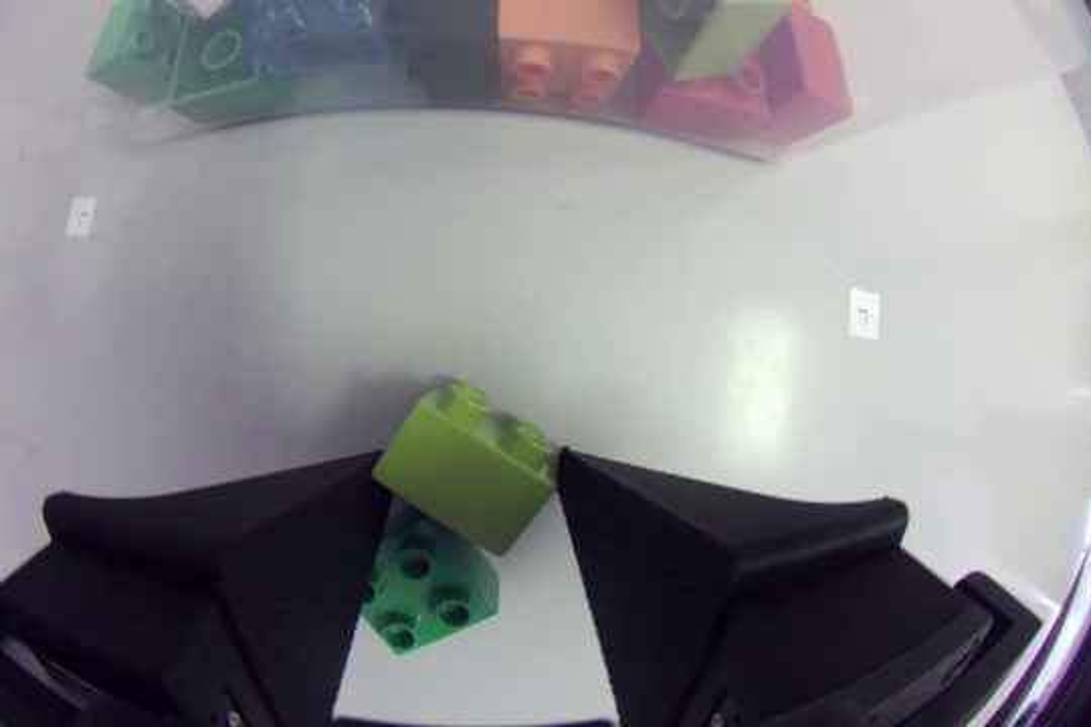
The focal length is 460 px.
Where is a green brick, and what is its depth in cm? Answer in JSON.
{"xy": [463, 463], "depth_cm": 10.6}
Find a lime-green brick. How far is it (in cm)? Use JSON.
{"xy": [706, 43], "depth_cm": 6.2}
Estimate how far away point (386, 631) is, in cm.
10.7
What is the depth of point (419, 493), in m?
0.11
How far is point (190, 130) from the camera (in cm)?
11.4
